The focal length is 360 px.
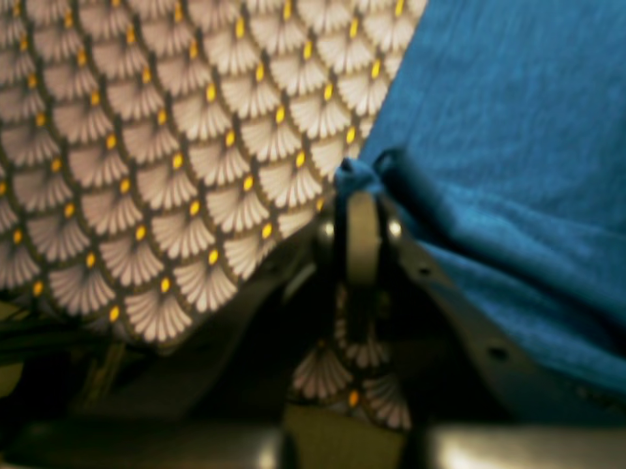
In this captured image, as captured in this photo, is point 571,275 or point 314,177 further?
point 314,177

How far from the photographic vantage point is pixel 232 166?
188 mm

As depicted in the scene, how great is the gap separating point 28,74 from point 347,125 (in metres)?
0.184

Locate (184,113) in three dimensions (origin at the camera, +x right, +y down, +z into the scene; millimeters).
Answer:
(-68, -65, 197)

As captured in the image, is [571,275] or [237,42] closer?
[571,275]

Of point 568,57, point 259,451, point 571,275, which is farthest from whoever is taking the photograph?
point 568,57

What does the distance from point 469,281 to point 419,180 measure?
0.048 meters

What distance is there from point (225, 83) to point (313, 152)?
63 millimetres

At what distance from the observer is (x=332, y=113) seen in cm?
18.8

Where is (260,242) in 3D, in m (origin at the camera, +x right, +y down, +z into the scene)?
(-0.025, 0.004, 0.178)

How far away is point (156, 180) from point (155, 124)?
0.032 m

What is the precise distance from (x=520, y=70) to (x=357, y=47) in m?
0.088

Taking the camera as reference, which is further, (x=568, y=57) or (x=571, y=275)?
(x=568, y=57)

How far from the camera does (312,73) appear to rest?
19.5 centimetres

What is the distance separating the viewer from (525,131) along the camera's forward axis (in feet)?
0.556

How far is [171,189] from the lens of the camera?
18.9 cm

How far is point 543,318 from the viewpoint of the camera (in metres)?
0.141

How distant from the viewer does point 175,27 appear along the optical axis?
0.210 m

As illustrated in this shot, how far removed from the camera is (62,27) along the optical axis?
0.220 m

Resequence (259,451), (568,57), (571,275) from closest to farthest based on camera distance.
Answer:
(259,451)
(571,275)
(568,57)

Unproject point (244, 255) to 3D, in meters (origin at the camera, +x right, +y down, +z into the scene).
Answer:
(-0.033, 0.010, 0.178)

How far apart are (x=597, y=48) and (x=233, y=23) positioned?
199 millimetres

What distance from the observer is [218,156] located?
0.623 ft
